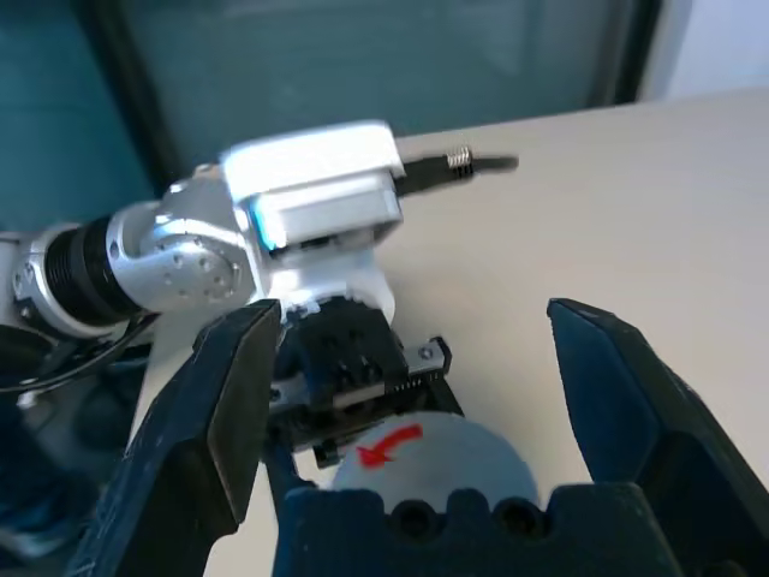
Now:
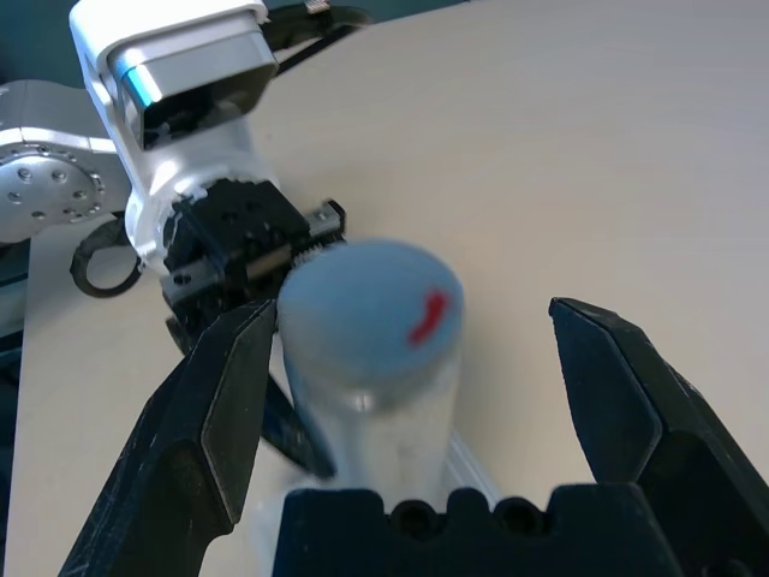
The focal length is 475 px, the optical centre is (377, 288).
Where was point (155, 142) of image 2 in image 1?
[286, 253]
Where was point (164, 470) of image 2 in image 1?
on the gripper
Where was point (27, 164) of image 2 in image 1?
[182, 252]
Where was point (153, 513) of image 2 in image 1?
on the gripper
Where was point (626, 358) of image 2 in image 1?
on the gripper
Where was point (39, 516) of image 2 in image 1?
hidden
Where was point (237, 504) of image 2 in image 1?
on the gripper
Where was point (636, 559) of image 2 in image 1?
on the gripper
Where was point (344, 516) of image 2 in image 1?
on the gripper
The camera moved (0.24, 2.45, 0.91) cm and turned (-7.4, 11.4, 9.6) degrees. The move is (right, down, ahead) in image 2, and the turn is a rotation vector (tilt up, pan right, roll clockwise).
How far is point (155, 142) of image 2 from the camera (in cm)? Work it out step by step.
Same point in image 1: (286, 253)
Lens distortion: small
Without the rotation = (286, 253) rotated by (7.4, -11.4, -9.6) degrees = (170, 212)
Disparity in y = 212 - 142 = 70 px
Pixels from centre = 212 - 288 = -76 px
Depth = (focal length * move down - pixels from centre * move ahead) / disparity = (475 * 2.45 - (-76) * 0.91) / 70 = (1163.75 - (-69.16)) / 70 = 1232.91 / 70 = 17.6 cm
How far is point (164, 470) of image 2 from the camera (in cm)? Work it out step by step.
Same point in image 1: it moves with the camera, so can't triangulate
Depth by eye: about 7.5 cm
